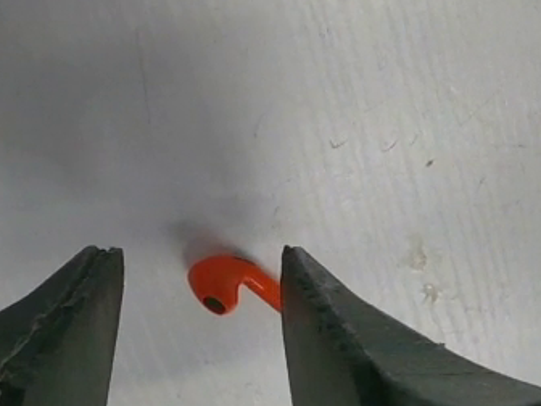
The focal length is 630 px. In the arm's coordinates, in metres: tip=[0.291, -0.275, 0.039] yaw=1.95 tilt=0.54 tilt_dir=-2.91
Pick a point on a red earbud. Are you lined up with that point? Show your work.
Red earbud: at (216, 279)
Spot straight below the gripper: (191, 222)
Error right in the image ≈ 0.006 m
Error up in the image ≈ -0.015 m
Image right, in the arm's axes = (cos(yaw), sin(yaw)) = (cos(1.95), sin(1.95)) = (-0.370, 0.929)
Image up, in the arm's axes = (-sin(yaw), cos(yaw)) = (-0.929, -0.370)
Move = error right × image right + error up × image up = 0.006 × (-0.370, 0.929) + (-0.015) × (-0.929, -0.370) = (0.012, 0.011) m
Target = tip + move = (0.291, -0.275) + (0.012, 0.011) = (0.303, -0.264) m
Distance to move = √(0.012² + 0.011²) = 0.016 m
Lined up (within 0.02 m)? 0.016 < 0.02, so yes
